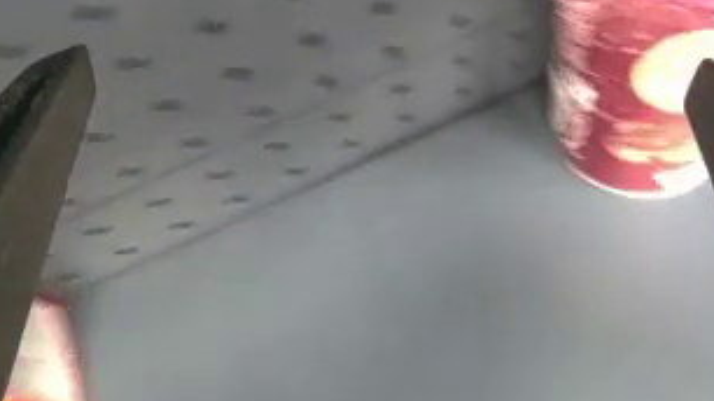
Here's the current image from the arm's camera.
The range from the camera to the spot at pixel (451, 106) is 0.323 metres.
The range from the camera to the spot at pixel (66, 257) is 0.307 metres.
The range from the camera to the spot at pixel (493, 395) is 0.286 metres.
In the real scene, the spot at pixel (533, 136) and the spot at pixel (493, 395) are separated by 0.107 metres, point to point.
